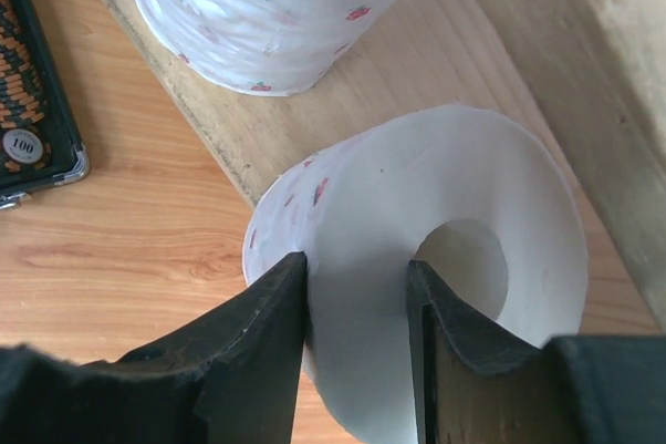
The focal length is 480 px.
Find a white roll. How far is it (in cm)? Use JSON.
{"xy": [440, 189], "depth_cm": 13.4}
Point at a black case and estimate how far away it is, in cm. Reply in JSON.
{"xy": [3, 188], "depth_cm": 34.3}
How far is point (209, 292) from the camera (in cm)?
43.0
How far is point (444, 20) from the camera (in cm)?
29.3
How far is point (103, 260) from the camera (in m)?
0.397
